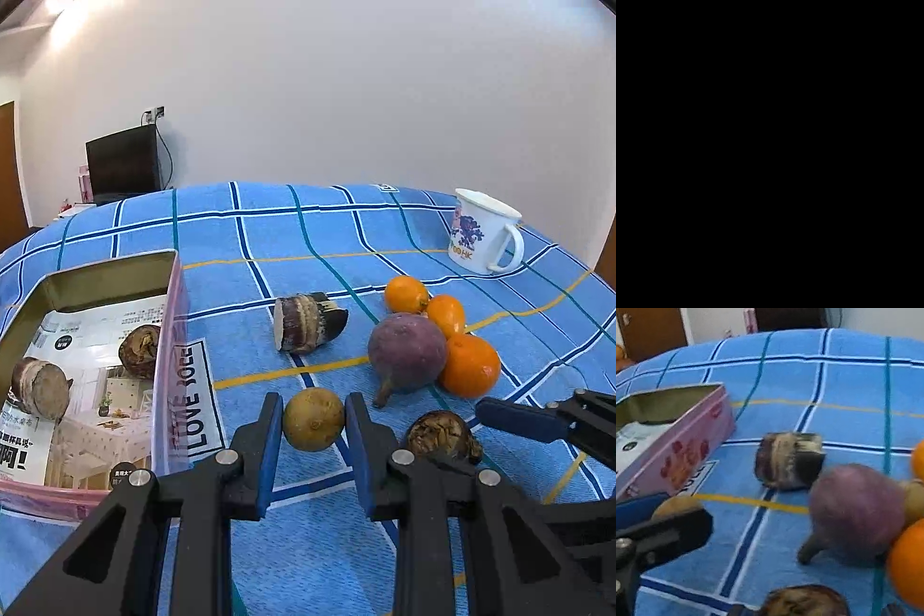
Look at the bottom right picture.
Question: In three-dimensional space, how far apart are the purple fruit at (856,509) and the spot at (884,441)?
Options: 76 mm | 138 mm
Answer: 138 mm

Question: Tell me how far into the scene the spot at (869,389) sits, measured from the camera.
Options: 222 mm | 336 mm
Answer: 336 mm

Question: Quick one: depth of the purple fruit at (856,509)?
Options: 295 mm | 135 mm
Answer: 135 mm

Question: From the camera, how far is the spot at (761,310)?
Options: 1090 mm | 2153 mm
Answer: 2153 mm

Question: How far away from the viewer does the spot at (858,583) sit?
Options: 146 mm | 50 mm | 249 mm | 85 mm
Answer: 146 mm

Question: I need to know if the spot at (887,410) is closer than 200 mm to the camera.
Options: No | Yes
Answer: No

Question: Which one's further back, the spot at (884,441) or the spot at (693,591)?
Options: the spot at (884,441) | the spot at (693,591)
Answer: the spot at (884,441)

Question: How far would I have to move to get from the spot at (633,592) to the spot at (887,410) in a straight line?
Options: 107 mm | 176 mm | 289 mm
Answer: 289 mm

